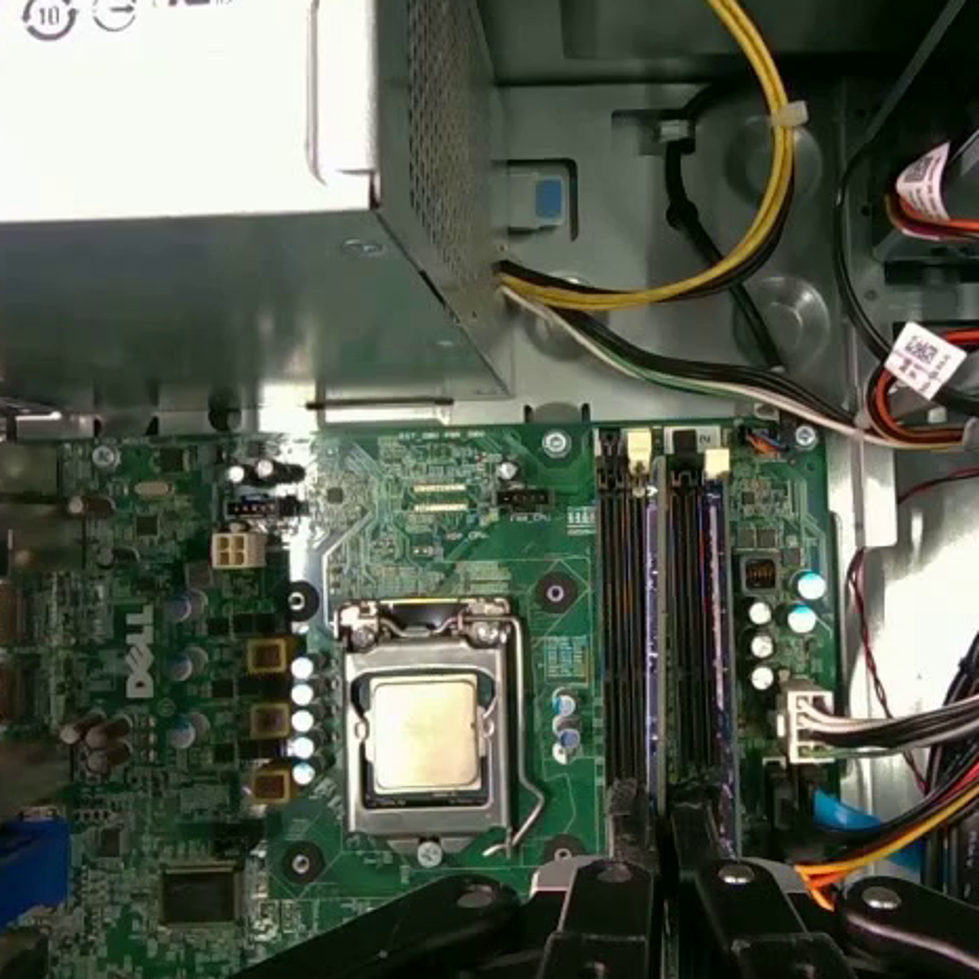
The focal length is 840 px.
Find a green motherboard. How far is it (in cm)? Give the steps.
Position in the image: (217, 856)
Endpoints: (21, 714), (600, 694)
Apparent size = sqrt((600 - 21)^2 + (714 - 694)^2) = 579 px
True size: about 16.7 cm
Distance from the camera = focal length * true size / apparent size = 840 * 16.7 / 579 = 24.2 cm
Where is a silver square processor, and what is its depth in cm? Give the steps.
Position in the image: (423, 751)
Endpoints: (419, 677), (425, 790)
Apparent size = sqrt((425 - 419)^2 + (790 - 677)^2) = 113 px
True size: about 3.2 cm
Distance from the camera = focal length * true size / apparent size = 840 * 3.2 / 113 = 23.8 cm
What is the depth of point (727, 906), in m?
0.10
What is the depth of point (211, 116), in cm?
10.3
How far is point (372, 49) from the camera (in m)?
0.10
